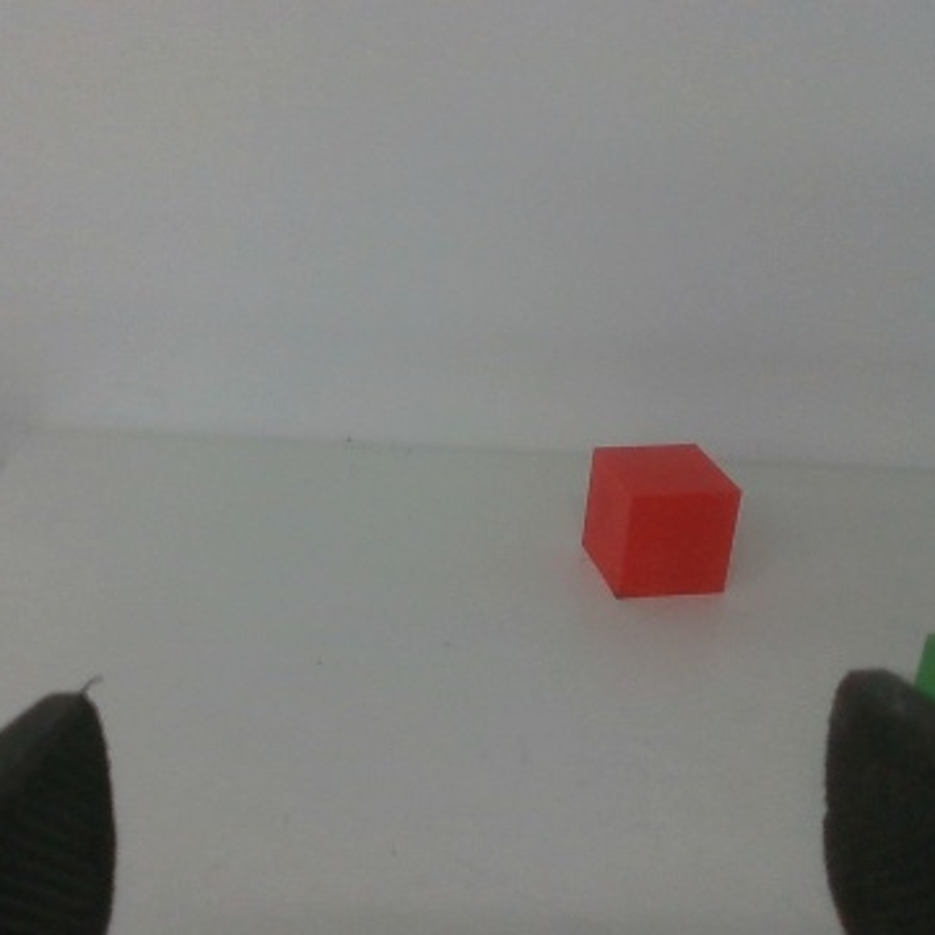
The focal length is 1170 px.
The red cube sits 15.9 inches from the gripper's fingertips.
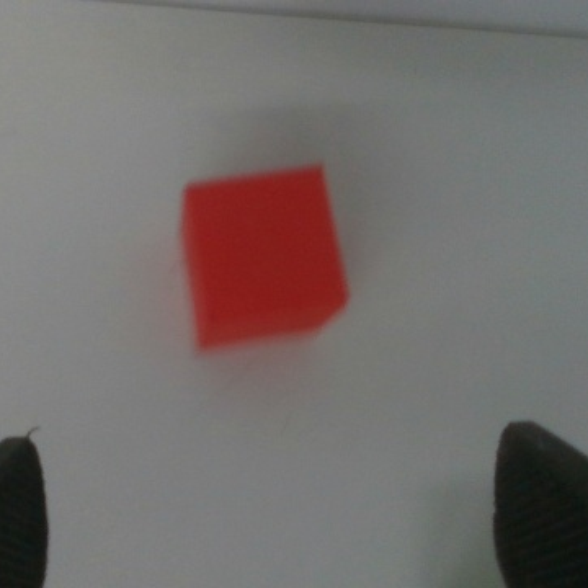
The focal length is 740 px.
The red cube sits 5.3 inches from the gripper's fingertips.
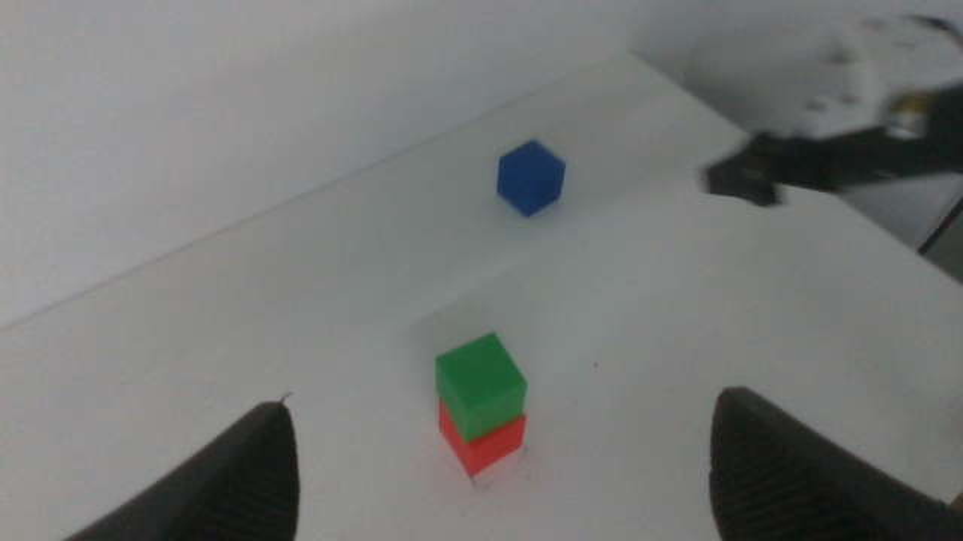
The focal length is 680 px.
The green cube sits 14.6 inches from the gripper's fingertips.
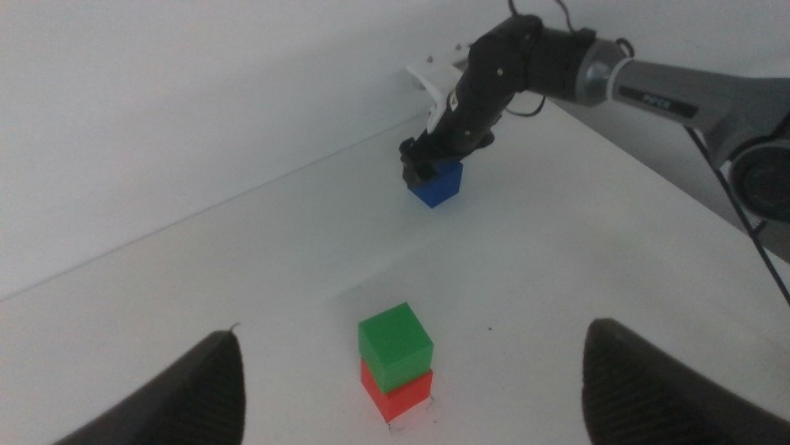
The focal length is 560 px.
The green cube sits 14.7 inches from the gripper's fingertips.
